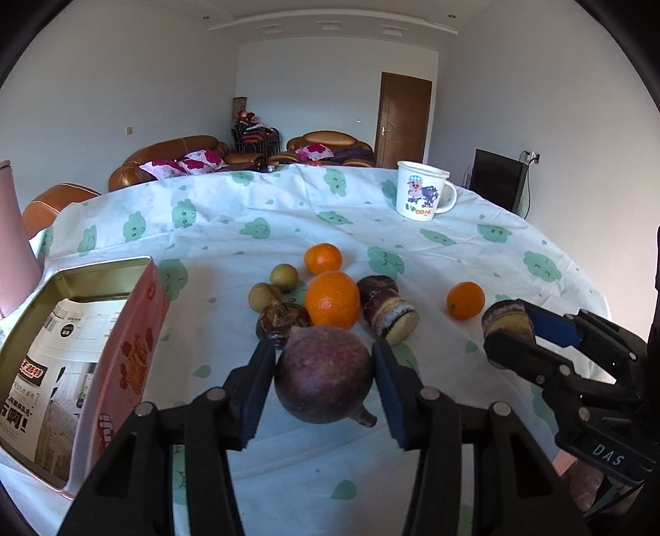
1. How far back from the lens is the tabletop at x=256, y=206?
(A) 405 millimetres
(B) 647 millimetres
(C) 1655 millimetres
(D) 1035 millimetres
(A) 405 millimetres
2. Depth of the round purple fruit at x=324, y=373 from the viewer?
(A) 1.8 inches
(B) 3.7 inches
(B) 3.7 inches
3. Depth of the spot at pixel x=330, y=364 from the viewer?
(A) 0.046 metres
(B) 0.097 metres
(B) 0.097 metres
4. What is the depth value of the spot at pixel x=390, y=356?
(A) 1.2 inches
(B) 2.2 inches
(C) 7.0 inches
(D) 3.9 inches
(D) 3.9 inches
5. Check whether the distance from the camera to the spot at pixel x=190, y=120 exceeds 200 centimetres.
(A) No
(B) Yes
(B) Yes
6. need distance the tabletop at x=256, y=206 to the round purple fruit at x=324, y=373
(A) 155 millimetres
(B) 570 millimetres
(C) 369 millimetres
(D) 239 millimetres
(C) 369 millimetres
